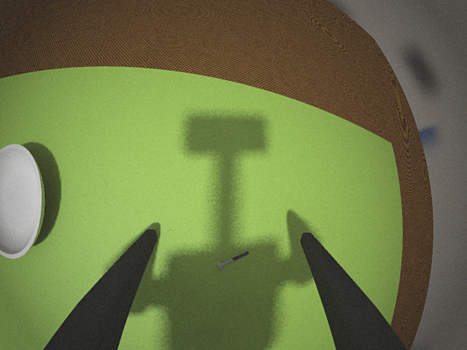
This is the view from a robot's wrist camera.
which way to nudge the arm for the bowl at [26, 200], left or right
Reply in plain English.

Left, no doubt.

The point at [363, 166], relative to the gripper: left side or right side? Reply in plain English.

I'm going with right.

Do you need to move left to be aligned with the point at [279, 113]?

No.

Does the extended centerline of the gripper come within 10 mm of the bolt?

No.

